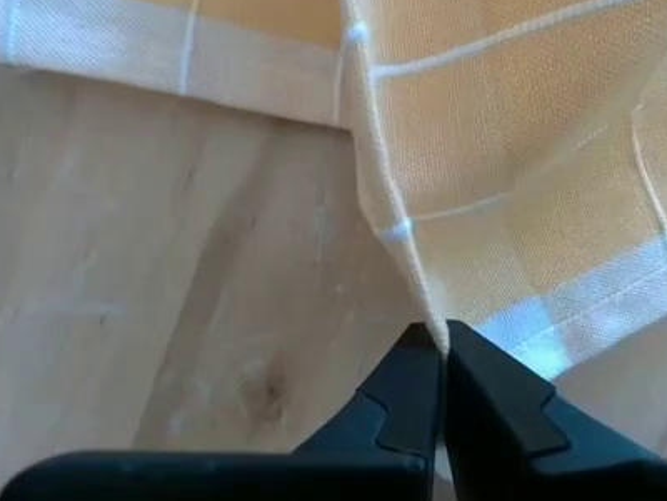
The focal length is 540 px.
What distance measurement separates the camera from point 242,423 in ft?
0.49

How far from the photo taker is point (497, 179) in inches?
5.10

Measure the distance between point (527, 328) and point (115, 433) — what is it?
0.379 ft

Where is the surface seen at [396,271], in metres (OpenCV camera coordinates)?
(0.017, 0.005, 0.140)

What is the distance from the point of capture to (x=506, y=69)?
0.12 meters

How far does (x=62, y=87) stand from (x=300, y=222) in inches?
2.76

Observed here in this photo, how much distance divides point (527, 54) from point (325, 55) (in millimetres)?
48

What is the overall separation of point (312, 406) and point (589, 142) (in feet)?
0.32

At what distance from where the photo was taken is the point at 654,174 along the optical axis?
12.3cm

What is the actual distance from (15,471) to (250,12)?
14.2cm

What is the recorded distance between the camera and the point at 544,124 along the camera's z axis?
0.416ft

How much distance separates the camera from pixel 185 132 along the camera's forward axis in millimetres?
141

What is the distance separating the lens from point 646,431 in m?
0.14

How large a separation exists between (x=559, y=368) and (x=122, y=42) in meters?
0.13

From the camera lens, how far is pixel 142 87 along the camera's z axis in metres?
0.14

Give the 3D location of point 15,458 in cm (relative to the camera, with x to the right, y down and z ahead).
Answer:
(-9.0, 5.9, 15.8)

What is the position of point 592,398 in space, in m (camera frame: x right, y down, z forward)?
(0.069, 0.040, 0.139)

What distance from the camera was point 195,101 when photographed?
13.9 centimetres
